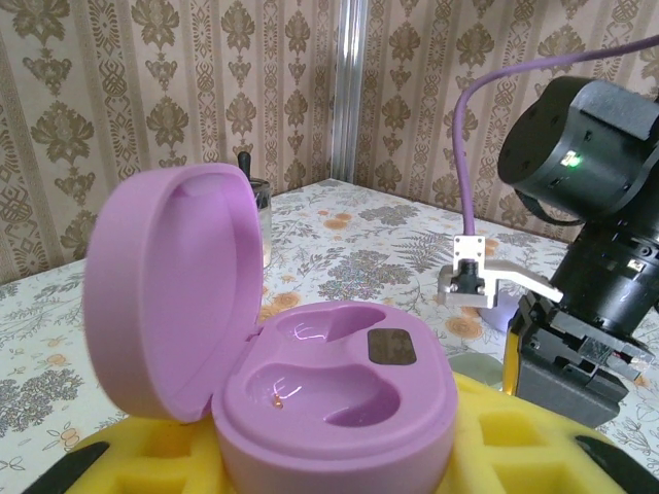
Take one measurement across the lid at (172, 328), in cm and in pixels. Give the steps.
True size ≈ 3.6 cm
Edges: (172, 169), (172, 418)
Size in the image = 418 − 169 = 249 px
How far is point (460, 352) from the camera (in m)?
0.407
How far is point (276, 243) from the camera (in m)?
0.607
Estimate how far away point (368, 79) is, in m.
0.857
